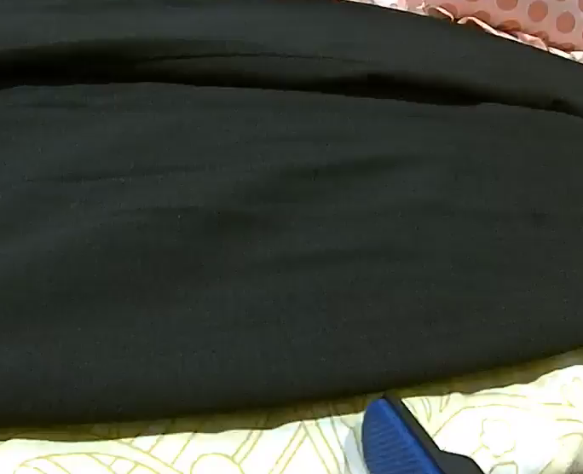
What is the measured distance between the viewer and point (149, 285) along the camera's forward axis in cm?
13.6

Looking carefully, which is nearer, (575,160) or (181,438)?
(181,438)

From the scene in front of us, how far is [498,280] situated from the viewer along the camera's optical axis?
165 mm

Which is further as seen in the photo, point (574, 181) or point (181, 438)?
point (574, 181)

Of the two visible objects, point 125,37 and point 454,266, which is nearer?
point 454,266

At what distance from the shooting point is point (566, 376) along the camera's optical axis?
0.470 feet

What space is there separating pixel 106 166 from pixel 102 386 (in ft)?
0.329

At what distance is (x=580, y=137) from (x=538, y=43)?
0.292m

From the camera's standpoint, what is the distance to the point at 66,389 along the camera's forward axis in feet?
0.337

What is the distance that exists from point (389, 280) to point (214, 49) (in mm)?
163

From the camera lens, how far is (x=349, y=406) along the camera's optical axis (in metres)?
0.124

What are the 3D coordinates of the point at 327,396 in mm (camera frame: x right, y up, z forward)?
(10, -37, 121)

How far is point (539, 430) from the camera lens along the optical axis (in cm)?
12.7

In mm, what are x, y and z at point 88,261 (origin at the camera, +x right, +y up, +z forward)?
(-56, -7, 137)

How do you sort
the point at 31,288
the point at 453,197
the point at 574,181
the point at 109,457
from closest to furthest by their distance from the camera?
the point at 109,457
the point at 31,288
the point at 453,197
the point at 574,181

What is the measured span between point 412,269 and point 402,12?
318 mm

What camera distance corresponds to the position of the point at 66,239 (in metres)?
0.143

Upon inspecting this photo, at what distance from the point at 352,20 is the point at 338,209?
226mm

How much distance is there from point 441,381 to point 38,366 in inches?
4.03

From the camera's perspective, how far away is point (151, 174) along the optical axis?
18.3 cm

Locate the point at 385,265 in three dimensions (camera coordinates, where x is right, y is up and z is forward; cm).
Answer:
(2.9, -0.8, 16.1)

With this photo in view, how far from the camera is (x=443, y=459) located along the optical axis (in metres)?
0.090

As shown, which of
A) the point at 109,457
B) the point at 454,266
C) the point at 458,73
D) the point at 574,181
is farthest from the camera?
the point at 458,73
